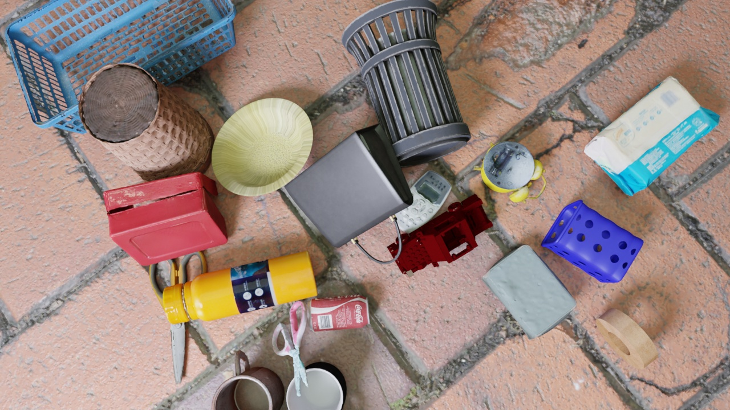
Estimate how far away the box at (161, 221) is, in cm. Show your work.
Edges: (109, 234), (220, 212)
Physical size across the view ~ 18.2 cm
Apparent size = sqrt((220 - 109)**2 + (234 - 212)**2) = 113 px
Focal length ~ 520 px
Distance from the camera = focal length * physical size / apparent size = 520 * 18.2 / 113 = 83.8 cm
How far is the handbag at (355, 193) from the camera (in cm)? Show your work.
Edges: (317, 160), (395, 261)
Physical size across the view ~ 20.1 cm
Apparent size = sqrt((395 - 317)**2 + (261 - 160)**2) = 128 px
Distance from the camera = focal length * physical size / apparent size = 520 * 20.1 / 128 = 81.7 cm
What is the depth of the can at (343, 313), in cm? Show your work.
Edges: (310, 315), (368, 310)
Physical size across the view ~ 9.5 cm
Apparent size = sqrt((368 - 310)**2 + (315 - 310)**2) = 58 px
Distance from the camera = focal length * physical size / apparent size = 520 * 9.5 / 58 = 85.2 cm
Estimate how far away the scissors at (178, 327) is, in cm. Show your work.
Edges: (150, 264), (179, 383)
Physical size across the view ~ 20.6 cm
Apparent size = sqrt((179 - 150)**2 + (383 - 264)**2) = 122 px
Distance from the camera = focal length * physical size / apparent size = 520 * 20.6 / 122 = 87.8 cm
